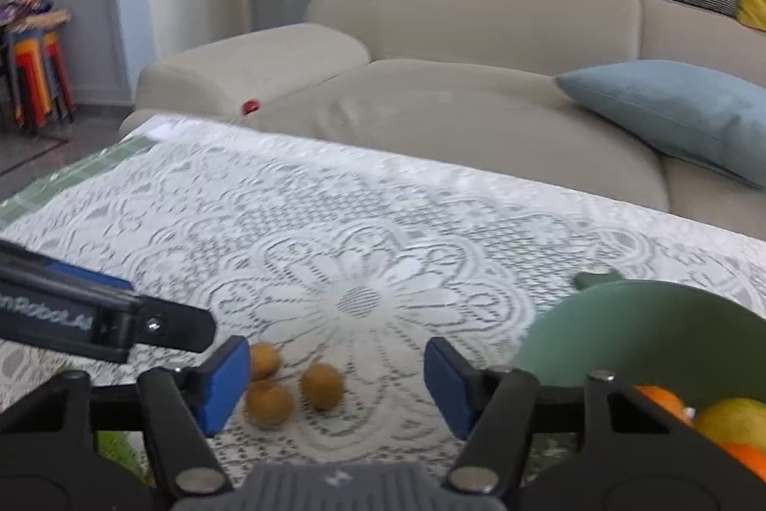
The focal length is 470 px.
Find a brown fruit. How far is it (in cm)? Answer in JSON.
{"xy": [322, 384], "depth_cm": 25.7}
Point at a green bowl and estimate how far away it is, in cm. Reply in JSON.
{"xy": [692, 342], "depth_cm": 20.5}
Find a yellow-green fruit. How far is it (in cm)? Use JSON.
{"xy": [717, 424], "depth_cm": 16.0}
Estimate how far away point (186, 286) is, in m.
0.372
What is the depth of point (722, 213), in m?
0.457
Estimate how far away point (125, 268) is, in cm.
39.5
